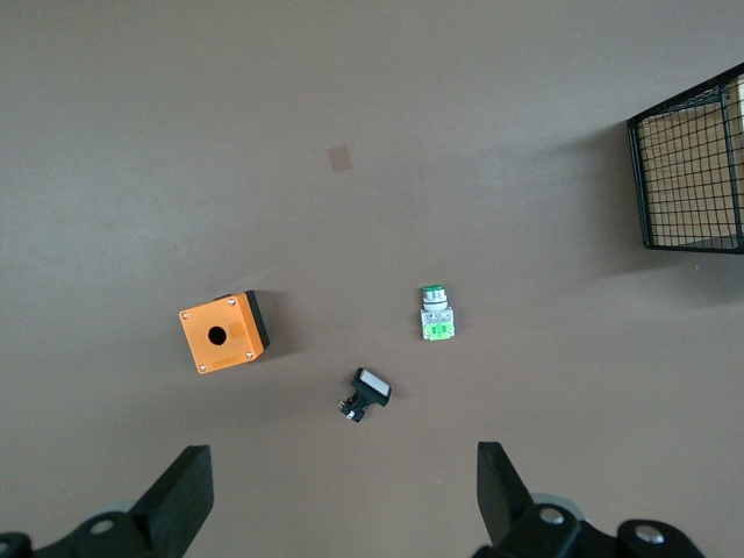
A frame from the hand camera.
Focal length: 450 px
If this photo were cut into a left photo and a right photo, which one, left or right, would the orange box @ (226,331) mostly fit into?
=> left
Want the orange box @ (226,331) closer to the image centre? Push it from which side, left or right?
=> left
